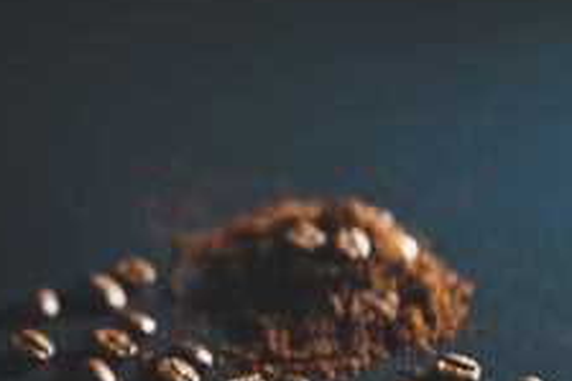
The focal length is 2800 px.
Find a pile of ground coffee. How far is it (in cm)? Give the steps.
Location: (317, 287)
Opposite edges: (172, 277), (468, 297)
Size in the image = √((468 − 172)² + (297 − 277)²) = 297 px
Actual size ≈ 7.5 cm
Distance from the camera = focal length × actual size ÷ size in the image = 2800 × 7.5 ÷ 297 = 70.7 cm
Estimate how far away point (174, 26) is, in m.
0.828
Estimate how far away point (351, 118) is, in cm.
78.1
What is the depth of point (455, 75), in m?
0.800
